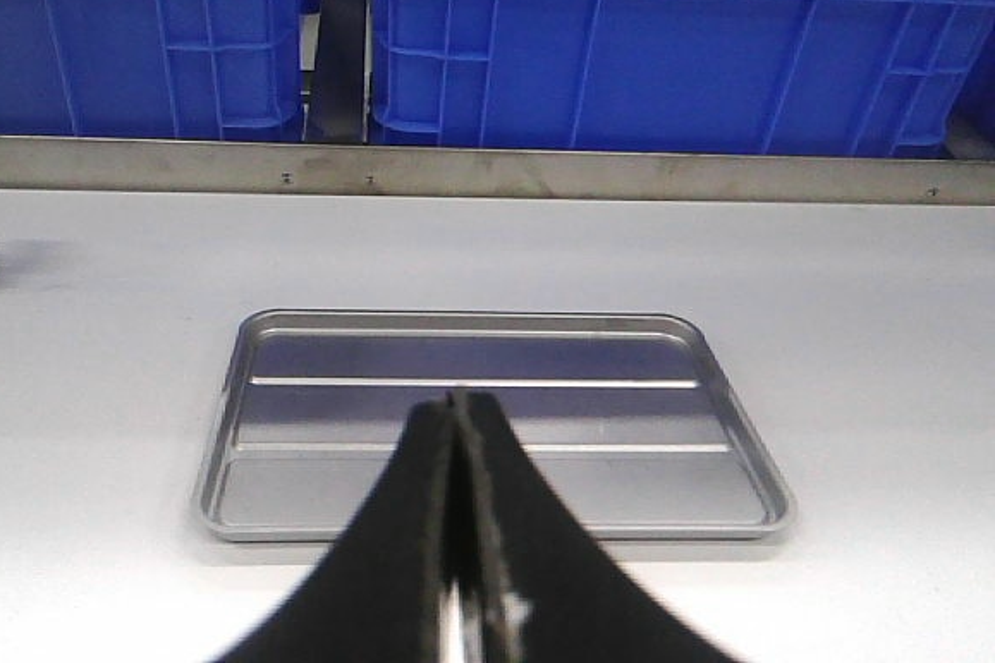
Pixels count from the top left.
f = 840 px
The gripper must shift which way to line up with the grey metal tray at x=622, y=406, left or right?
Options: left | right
right
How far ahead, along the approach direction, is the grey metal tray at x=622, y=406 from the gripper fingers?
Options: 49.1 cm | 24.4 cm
24.4 cm
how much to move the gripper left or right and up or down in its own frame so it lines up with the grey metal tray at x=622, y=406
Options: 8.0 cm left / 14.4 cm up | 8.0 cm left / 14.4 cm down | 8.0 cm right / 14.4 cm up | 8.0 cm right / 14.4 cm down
8.0 cm right / 14.4 cm down
